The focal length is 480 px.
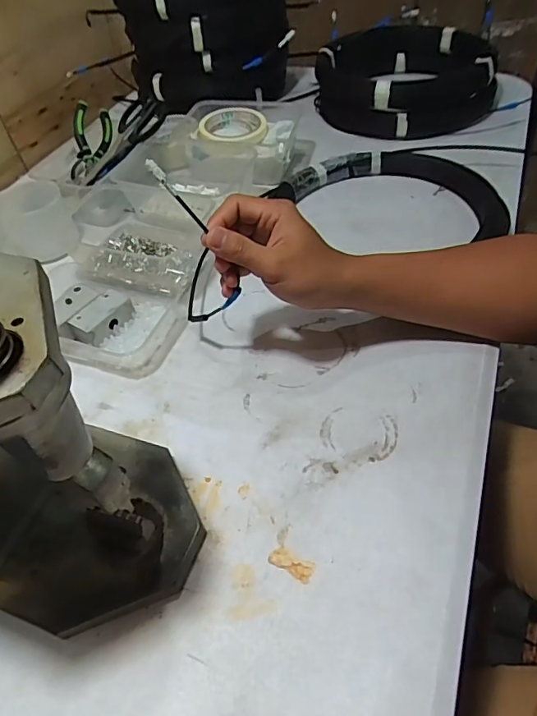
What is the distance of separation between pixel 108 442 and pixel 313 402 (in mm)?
187

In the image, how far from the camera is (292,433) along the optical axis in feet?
1.410

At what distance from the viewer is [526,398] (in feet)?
3.992

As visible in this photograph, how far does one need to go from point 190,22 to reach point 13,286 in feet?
2.212

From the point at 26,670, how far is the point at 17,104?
2.980 feet

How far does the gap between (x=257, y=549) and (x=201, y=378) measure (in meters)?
0.184

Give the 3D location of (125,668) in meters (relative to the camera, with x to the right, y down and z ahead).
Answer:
(-0.096, 0.208, 0.323)

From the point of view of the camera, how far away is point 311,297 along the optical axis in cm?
41.2

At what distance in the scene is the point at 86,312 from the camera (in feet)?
1.712

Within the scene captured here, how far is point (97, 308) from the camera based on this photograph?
523mm

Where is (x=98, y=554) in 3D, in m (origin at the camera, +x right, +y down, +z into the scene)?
(-0.126, 0.146, 0.359)

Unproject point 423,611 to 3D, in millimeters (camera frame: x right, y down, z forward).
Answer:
(104, 170, 324)

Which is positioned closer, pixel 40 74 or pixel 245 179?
pixel 245 179

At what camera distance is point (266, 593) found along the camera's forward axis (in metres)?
0.344

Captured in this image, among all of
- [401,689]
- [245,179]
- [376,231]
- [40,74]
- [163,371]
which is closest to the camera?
[401,689]

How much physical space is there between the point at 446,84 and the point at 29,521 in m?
0.759

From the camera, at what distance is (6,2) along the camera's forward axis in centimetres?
80.3

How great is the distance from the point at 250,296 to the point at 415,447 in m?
0.254

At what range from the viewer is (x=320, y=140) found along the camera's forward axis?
75.2cm

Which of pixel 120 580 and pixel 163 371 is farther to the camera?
pixel 163 371

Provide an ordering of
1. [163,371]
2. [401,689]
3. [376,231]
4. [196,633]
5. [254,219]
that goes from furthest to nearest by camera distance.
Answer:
[376,231], [163,371], [254,219], [196,633], [401,689]

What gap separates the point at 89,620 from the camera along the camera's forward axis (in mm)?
339
